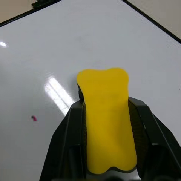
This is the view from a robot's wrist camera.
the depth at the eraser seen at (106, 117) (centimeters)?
8.9
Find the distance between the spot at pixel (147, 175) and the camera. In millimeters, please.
67
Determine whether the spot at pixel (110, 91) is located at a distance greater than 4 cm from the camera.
Yes.
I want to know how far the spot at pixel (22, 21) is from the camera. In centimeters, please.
14.2
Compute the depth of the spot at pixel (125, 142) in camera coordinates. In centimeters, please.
8.1
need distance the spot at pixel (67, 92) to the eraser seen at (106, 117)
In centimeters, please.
3.9
